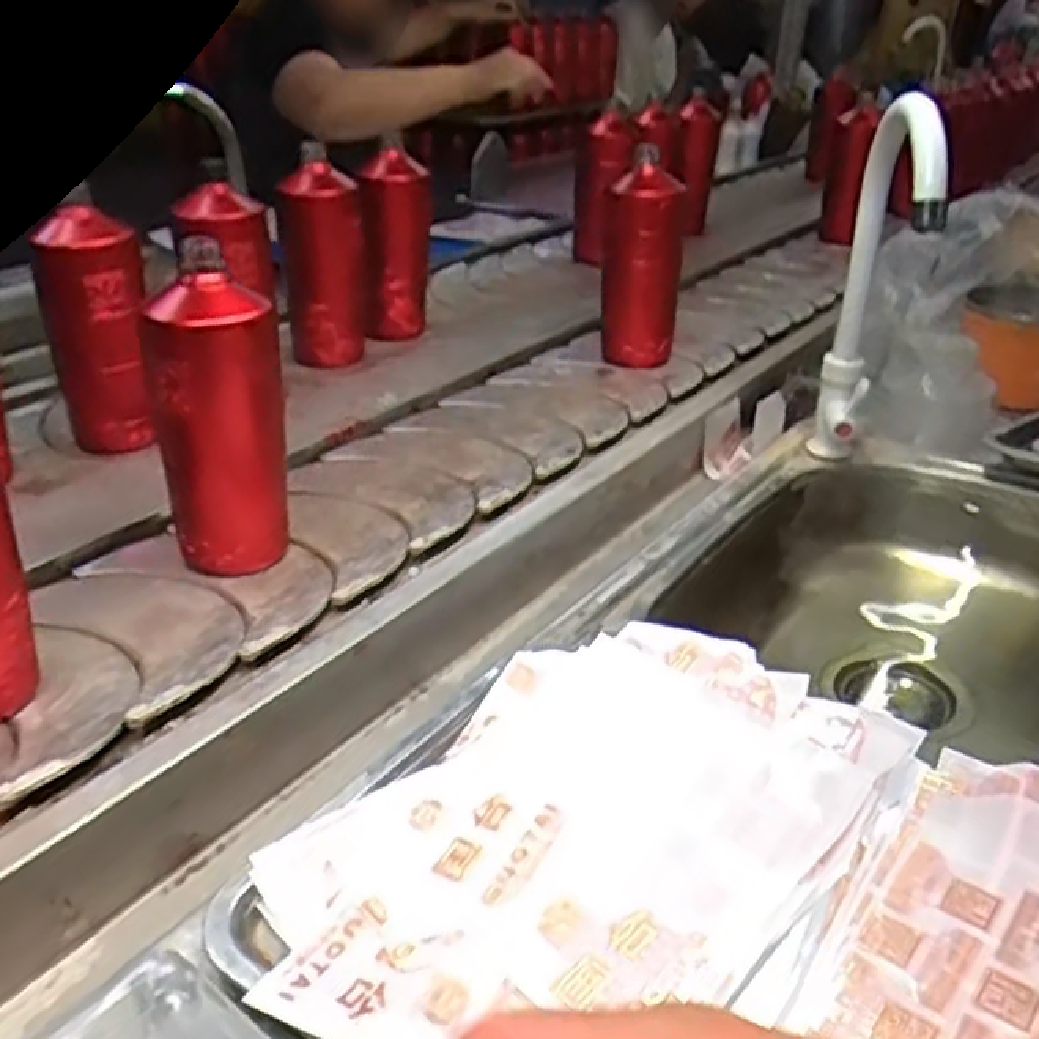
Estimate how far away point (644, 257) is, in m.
1.004
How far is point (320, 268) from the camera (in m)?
1.000
